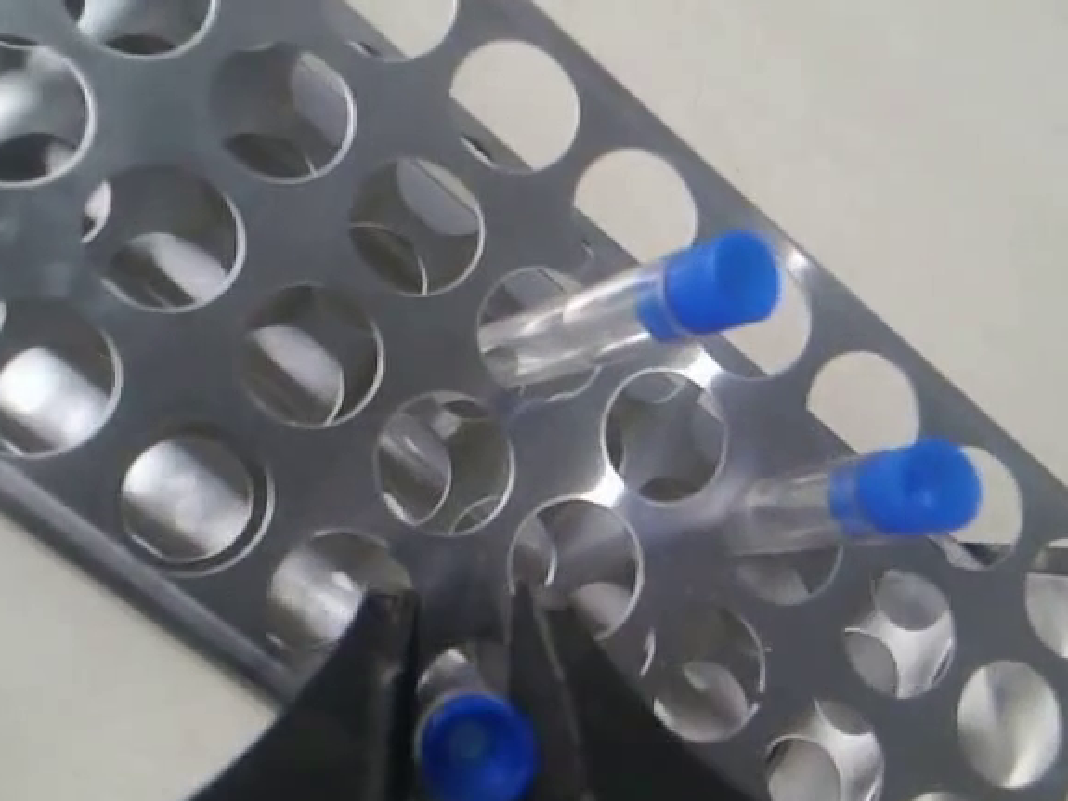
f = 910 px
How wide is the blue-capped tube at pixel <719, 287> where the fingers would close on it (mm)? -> Around 11 mm
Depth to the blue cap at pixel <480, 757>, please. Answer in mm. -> Around 98 mm
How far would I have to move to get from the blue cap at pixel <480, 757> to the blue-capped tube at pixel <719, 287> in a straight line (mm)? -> Around 62 mm
